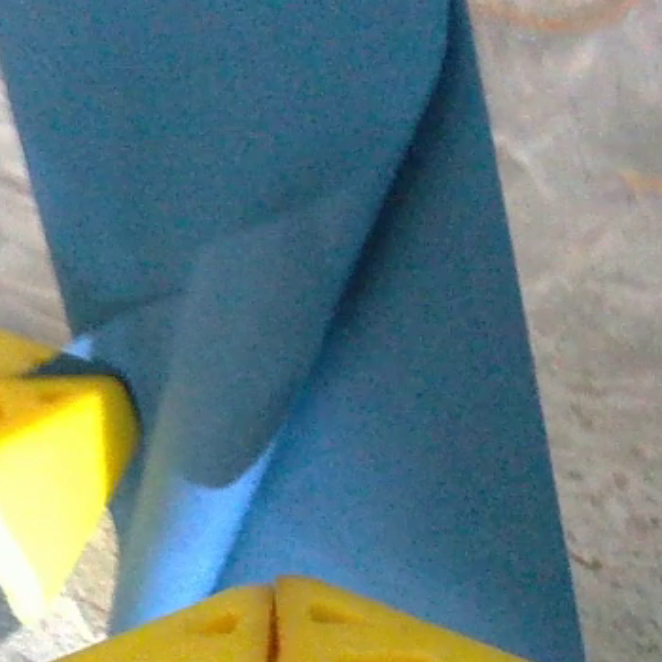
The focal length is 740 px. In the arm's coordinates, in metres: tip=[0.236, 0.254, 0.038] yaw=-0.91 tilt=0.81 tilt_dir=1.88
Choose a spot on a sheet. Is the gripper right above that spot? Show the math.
Sheet: pixel (227, 110)
Going straight down, the gripper lands at: (373, 559)
Offset right in the picture ≈ -0.024 m
Offset up in the picture ≈ 0.065 m
Picture right, in the arm's axes = (cos(yaw), sin(yaw)) = (cos(-0.91), sin(-0.91)) = (0.614, -0.790)
Picture up, in the arm's axes = (-sin(yaw), cos(yaw)) = (0.790, 0.614)
Move = offset right × picture right + offset up × picture up = -0.024 × (0.614, -0.790) + 0.065 × (0.790, 0.614) = (0.037, 0.059) m
New position = tip + move = (0.236, 0.254) + (0.037, 0.059) = (0.273, 0.313) m
Length of the move = √(0.037² + 0.059²) = 0.070 m
Lined up (within 0.02 m)? 0.070 ≥ 0.02, so no
